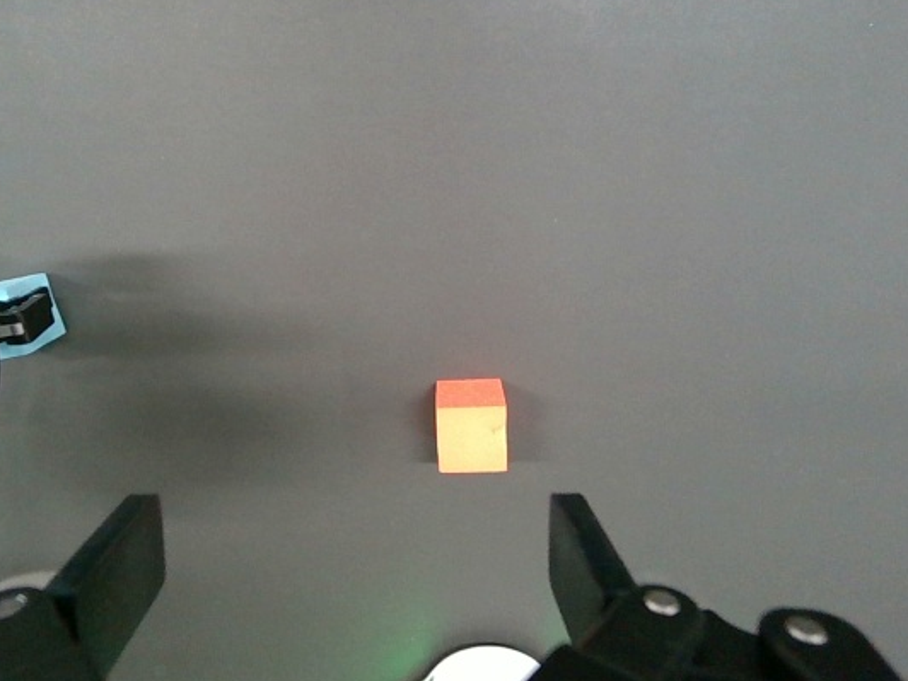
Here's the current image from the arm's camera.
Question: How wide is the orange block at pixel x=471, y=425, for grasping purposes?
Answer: 6.1 centimetres

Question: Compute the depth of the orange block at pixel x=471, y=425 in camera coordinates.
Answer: 56.8 centimetres

